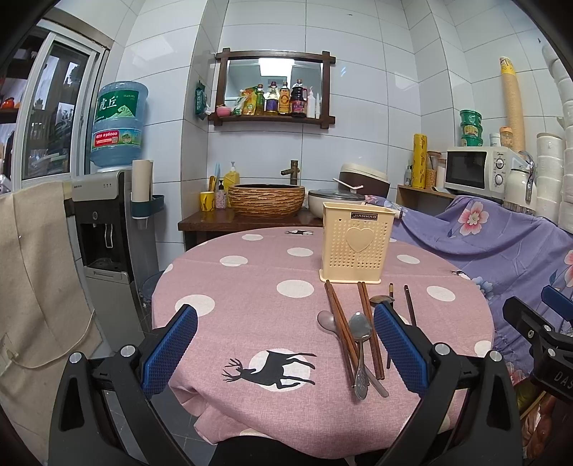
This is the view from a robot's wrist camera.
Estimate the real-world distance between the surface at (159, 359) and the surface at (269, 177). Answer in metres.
1.328 m.
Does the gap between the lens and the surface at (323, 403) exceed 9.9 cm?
Yes.
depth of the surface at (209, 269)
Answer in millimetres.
475 mm.
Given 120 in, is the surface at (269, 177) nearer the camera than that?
Yes.
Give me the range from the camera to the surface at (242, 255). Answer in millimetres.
566 mm.
